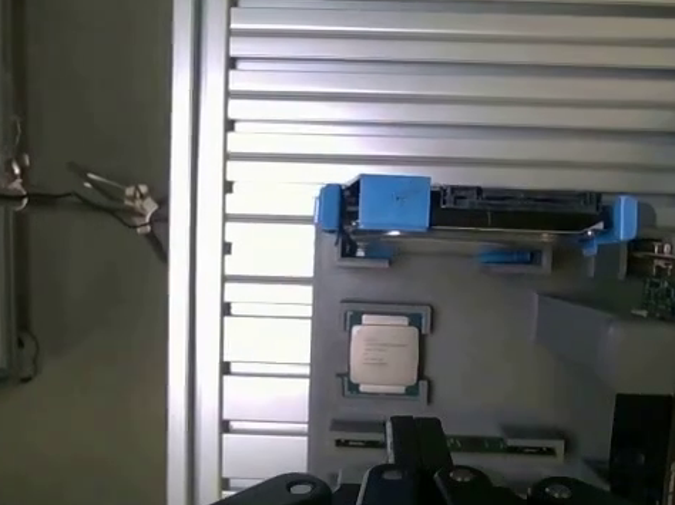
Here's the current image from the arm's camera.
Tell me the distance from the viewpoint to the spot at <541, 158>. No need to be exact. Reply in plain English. Somewhere near 36 centimeters.
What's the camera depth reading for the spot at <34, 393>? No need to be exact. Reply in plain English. The spot at <34, 393> sits about 125 centimeters away.
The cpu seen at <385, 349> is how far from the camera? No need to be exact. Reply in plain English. I'd estimate 34 centimeters.
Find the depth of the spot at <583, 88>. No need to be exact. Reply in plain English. About 35 centimeters.
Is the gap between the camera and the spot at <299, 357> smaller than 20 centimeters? no
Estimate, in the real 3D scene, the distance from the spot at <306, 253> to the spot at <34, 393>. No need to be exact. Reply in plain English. Estimated: 114 centimeters.
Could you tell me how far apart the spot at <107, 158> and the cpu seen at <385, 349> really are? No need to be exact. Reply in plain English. 104 centimeters
